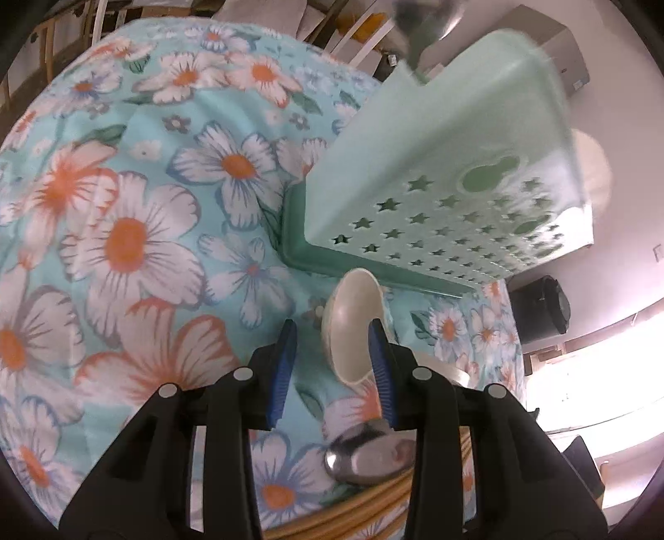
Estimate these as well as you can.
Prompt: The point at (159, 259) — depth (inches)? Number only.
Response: 3.2

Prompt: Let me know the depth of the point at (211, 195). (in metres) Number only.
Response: 0.105

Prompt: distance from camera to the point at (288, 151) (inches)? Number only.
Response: 5.9

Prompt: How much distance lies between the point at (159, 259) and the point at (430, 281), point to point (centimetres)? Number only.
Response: 16.8

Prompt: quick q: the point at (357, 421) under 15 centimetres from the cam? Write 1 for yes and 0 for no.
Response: 1

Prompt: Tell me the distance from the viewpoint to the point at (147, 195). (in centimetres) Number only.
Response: 8.1

